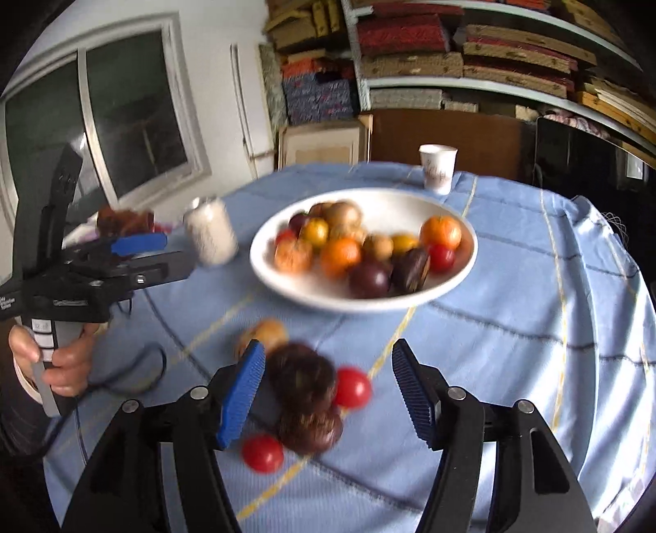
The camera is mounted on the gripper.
How far is the surface at (231, 308) from me, looking through this camera? Measure in centimeters. Approx. 26.2 cm
How far is the white bowl at (463, 266) from me, looking through this camera? Measure in centimeters. Approx. 20.9 cm
How far is the surface at (430, 186) from me, looking through this camera? Measure in centimeters. Approx. 43.9 cm
How far is the surface at (298, 99) from me, looking through this camera? Measure in centimeters. Approx. 138.4 cm
How far is the surface at (271, 363) from me, looking through this camera? Measure in centimeters. Approx. 15.9 cm
How far is the surface at (402, 151) from me, looking through this camera? Measure in centimeters. Approx. 117.0 cm
